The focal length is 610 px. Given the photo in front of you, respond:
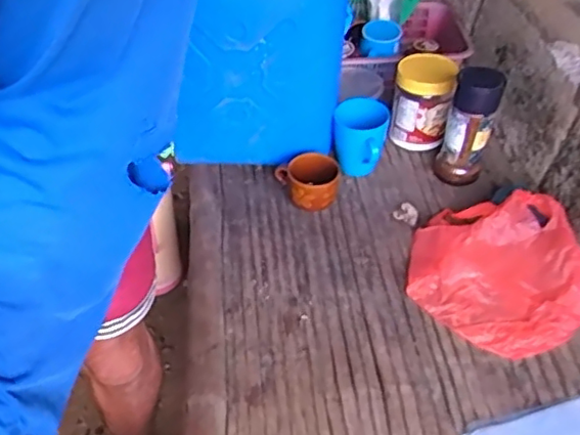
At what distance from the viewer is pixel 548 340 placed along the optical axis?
82.5 cm

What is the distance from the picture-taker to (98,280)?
13.41 inches

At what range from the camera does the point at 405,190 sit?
1049mm

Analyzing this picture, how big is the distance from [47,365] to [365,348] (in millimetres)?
541

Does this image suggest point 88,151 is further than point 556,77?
No

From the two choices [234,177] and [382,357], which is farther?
[234,177]

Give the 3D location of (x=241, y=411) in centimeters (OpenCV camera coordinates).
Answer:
(-6.1, 24.2, 74.7)

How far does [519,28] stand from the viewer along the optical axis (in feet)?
3.59

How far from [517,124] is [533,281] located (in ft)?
1.12

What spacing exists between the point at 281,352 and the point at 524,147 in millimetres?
569

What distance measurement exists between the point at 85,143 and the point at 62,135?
0.47 inches

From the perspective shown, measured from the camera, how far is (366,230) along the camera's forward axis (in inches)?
38.53

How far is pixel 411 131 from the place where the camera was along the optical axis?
109.9cm

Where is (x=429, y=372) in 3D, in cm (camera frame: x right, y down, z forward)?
(17.7, 20.1, 81.5)

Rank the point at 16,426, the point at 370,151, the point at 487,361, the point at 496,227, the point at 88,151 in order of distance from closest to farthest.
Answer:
the point at 88,151 < the point at 16,426 < the point at 487,361 < the point at 496,227 < the point at 370,151

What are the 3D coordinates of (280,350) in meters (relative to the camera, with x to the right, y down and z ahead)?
(-0.014, 0.179, 0.815)

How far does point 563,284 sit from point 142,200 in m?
0.70

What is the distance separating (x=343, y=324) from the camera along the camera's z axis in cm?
85.3

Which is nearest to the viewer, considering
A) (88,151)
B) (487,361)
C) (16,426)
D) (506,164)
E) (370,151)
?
(88,151)

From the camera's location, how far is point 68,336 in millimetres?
359

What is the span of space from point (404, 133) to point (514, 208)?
262 millimetres

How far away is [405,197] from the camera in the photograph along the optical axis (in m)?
1.04
